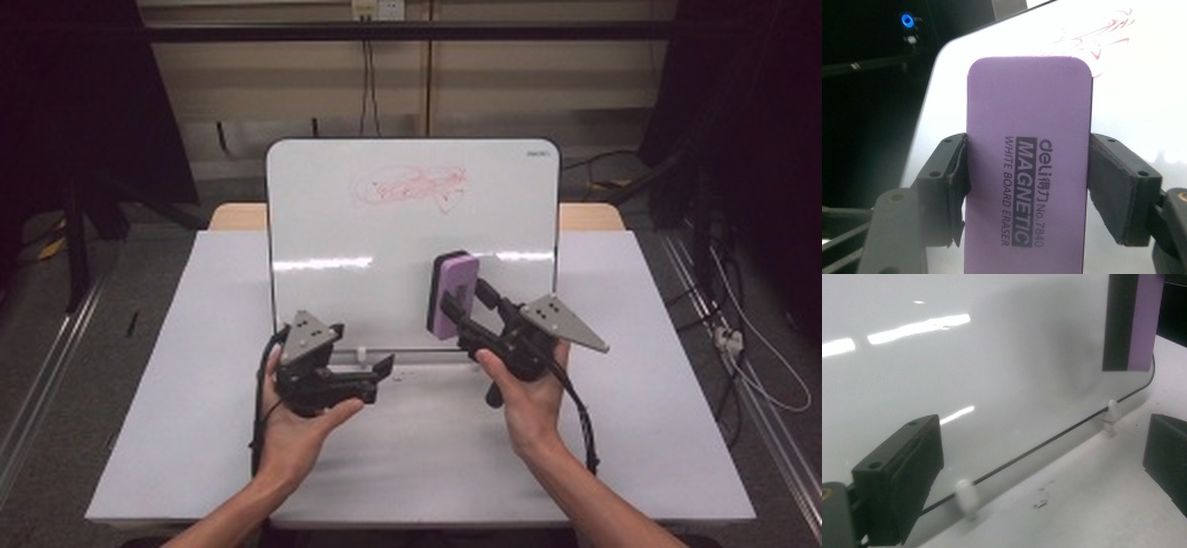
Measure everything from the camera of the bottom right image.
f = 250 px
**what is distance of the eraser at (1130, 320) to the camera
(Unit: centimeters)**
13.8 cm

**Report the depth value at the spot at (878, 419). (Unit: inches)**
5.8 in

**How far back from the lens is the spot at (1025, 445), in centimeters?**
19.7 cm

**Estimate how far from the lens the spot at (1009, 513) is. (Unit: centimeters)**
18.9 cm

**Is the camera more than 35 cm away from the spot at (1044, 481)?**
no

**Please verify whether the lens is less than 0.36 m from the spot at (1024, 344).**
yes

